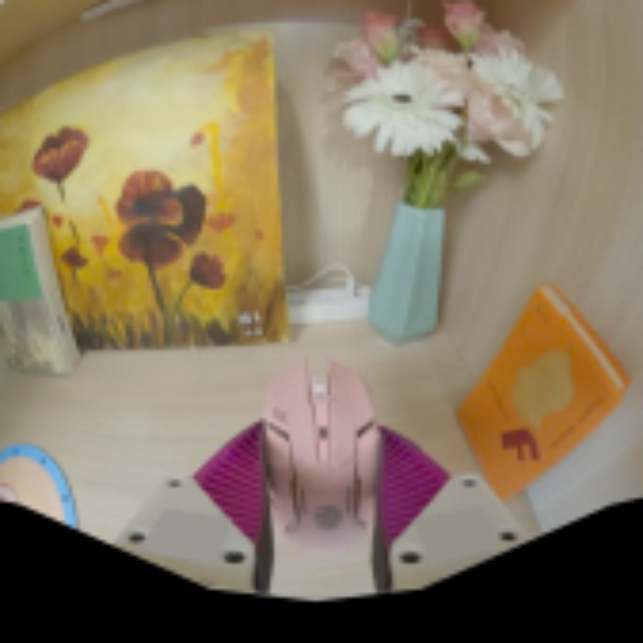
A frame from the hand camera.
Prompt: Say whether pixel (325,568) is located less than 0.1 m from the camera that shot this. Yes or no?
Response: no

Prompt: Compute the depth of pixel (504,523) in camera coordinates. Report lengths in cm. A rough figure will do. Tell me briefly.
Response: The range from the camera to pixel (504,523) is 7 cm.

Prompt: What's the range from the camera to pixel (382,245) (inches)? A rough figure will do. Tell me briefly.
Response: The camera sees pixel (382,245) at a depth of 20 in.

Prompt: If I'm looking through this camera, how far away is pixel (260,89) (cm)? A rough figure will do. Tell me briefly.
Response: From the viewpoint of this photo, pixel (260,89) is 29 cm away.

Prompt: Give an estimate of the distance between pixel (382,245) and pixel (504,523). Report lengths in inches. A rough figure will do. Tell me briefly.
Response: Measured in 3D, the distance from pixel (382,245) to pixel (504,523) is 19 in.

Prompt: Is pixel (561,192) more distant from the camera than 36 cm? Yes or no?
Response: no

